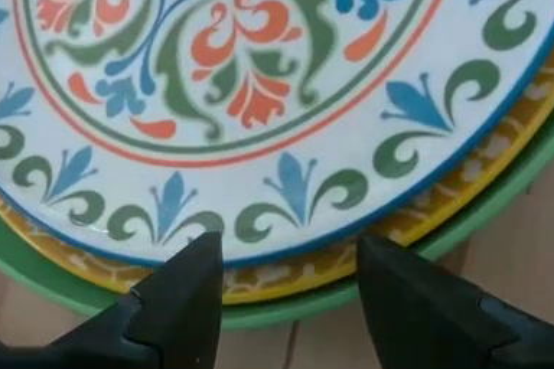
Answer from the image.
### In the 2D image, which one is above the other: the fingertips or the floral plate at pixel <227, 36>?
In the 2D image, the floral plate at pixel <227, 36> is above the fingertips.

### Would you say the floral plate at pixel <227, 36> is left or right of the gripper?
Confirmed: left.

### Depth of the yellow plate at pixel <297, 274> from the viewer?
112 mm, roughly.

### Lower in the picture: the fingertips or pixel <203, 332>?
Pixel <203, 332> is lower in the picture.

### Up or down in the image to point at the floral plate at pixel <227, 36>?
Needs to go up.

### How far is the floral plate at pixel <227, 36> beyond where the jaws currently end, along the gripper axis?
Something like 40 mm.

